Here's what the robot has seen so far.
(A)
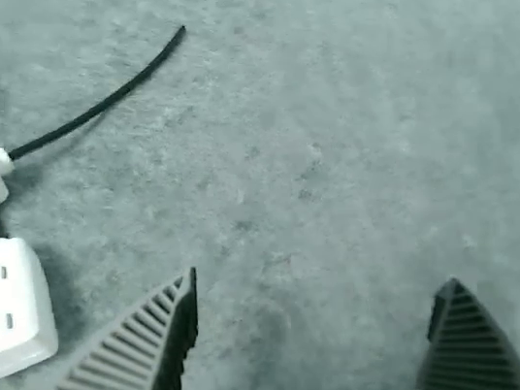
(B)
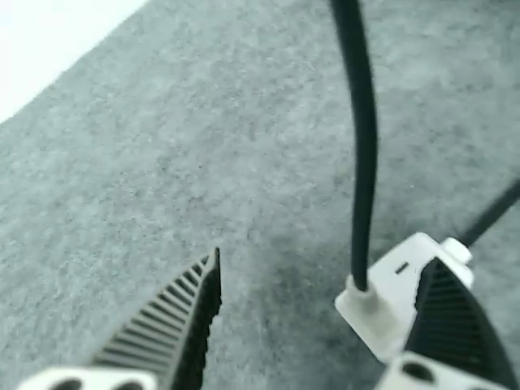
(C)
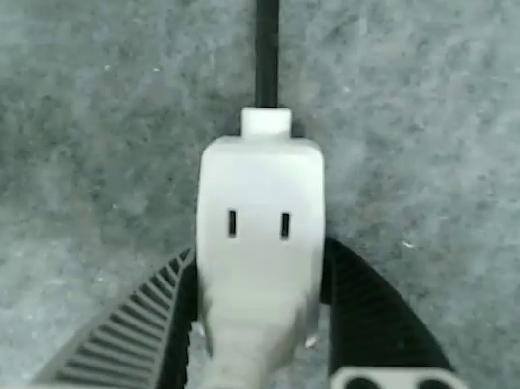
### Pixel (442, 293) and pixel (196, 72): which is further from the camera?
Pixel (442, 293) is further.

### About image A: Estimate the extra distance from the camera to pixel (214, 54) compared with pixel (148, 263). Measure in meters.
It's 0.046 m deeper.

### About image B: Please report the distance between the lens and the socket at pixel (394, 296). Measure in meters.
Somewhere near 0.154 m.

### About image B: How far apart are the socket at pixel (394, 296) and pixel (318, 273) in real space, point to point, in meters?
Somewhere around 0.033 m.

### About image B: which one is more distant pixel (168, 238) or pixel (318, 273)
Looks like pixel (168, 238).

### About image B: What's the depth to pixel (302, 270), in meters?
About 0.172 m.

